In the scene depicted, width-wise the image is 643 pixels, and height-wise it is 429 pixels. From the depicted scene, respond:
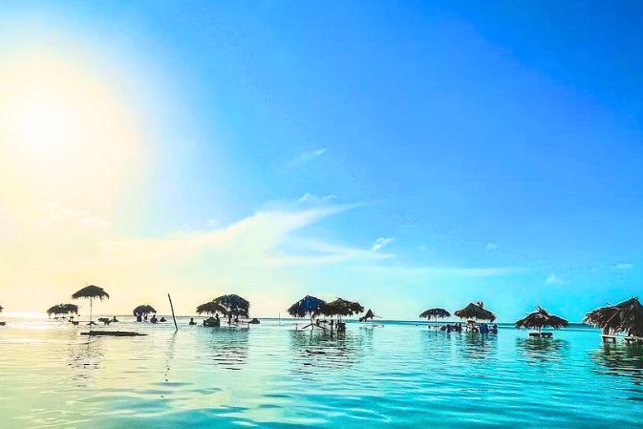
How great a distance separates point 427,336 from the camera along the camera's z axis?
59.4 metres

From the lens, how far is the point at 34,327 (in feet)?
207

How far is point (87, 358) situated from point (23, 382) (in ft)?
27.5

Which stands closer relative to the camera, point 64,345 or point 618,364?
point 618,364

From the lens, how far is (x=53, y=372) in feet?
53.5

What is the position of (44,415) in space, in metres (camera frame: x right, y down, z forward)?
(-6.22, 4.54, 9.28)

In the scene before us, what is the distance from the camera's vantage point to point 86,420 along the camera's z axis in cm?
892

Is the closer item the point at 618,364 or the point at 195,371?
the point at 195,371

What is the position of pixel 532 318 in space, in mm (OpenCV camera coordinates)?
(22637, 11997, 52608)

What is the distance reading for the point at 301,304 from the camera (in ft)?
194

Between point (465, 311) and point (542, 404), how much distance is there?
50.2m

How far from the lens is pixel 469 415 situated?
10823 mm

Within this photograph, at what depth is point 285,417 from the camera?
990 centimetres

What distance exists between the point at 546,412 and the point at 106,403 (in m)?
10.9

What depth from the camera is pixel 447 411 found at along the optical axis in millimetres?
11178

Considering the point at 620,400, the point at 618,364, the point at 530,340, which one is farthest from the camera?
the point at 530,340

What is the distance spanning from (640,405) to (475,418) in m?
5.66

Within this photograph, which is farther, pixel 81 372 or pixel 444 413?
pixel 81 372

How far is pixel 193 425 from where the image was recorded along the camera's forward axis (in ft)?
29.0

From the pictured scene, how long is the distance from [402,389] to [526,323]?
43.2 metres

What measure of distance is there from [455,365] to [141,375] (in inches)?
580

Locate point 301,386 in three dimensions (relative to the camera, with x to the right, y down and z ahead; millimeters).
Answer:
(-702, 5624, 14314)

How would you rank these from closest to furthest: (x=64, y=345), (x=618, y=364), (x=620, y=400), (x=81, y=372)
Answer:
(x=620, y=400)
(x=81, y=372)
(x=618, y=364)
(x=64, y=345)
